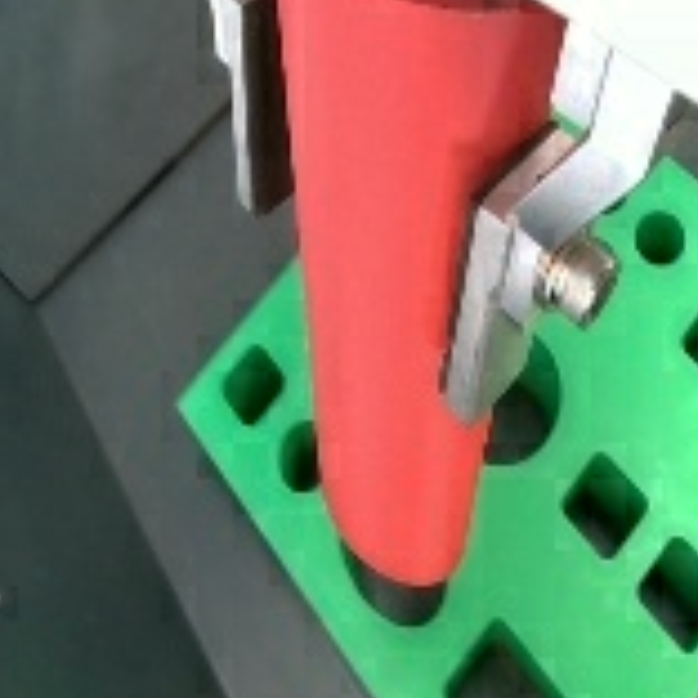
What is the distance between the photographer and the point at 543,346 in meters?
0.321

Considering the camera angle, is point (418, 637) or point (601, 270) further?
point (418, 637)

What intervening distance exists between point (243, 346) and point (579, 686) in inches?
7.50

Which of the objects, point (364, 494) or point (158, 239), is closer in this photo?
point (364, 494)

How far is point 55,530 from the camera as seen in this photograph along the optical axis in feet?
1.056

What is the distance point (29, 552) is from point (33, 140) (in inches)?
8.25

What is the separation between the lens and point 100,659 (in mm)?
291

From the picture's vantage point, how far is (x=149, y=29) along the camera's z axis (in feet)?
1.423

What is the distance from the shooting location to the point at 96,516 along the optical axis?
1.161 feet

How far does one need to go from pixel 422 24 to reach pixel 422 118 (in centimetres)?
1.3

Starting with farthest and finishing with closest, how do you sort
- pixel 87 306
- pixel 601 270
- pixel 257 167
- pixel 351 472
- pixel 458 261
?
pixel 87 306, pixel 351 472, pixel 257 167, pixel 458 261, pixel 601 270

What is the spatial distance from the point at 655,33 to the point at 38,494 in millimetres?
321

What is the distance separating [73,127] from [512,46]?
14.90 inches

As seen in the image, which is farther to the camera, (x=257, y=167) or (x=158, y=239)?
(x=158, y=239)

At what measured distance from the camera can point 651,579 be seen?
0.321m

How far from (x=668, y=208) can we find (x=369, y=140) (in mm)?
253

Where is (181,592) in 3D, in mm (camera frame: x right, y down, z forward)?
(-89, 97, 364)

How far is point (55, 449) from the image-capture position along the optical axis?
0.363m

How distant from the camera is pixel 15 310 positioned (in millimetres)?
418

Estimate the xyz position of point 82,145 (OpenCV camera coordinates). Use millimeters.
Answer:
(-164, -94, 432)

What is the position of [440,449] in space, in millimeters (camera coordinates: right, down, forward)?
(23, 19, 178)

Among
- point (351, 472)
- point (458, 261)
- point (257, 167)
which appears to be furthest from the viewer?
point (351, 472)

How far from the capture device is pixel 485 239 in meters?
0.122
